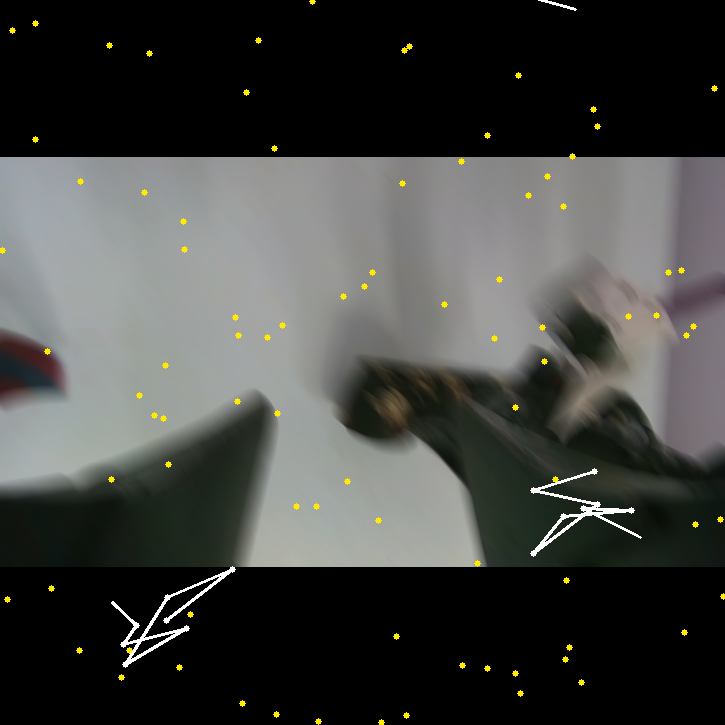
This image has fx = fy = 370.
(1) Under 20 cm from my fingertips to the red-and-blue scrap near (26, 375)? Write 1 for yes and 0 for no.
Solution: 1
